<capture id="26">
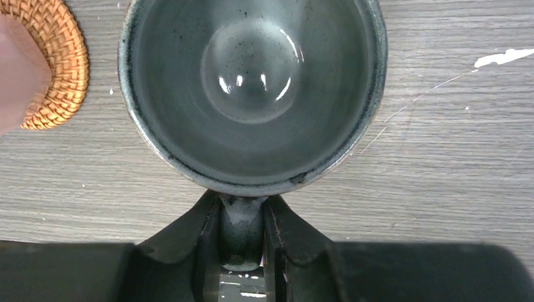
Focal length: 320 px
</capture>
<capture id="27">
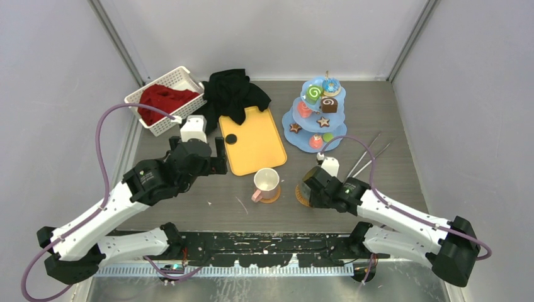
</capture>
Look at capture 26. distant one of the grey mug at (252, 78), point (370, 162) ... point (370, 162)
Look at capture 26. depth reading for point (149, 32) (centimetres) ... 9.3
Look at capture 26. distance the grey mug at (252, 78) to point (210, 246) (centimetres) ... 6.4
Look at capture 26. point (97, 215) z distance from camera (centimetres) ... 23.2
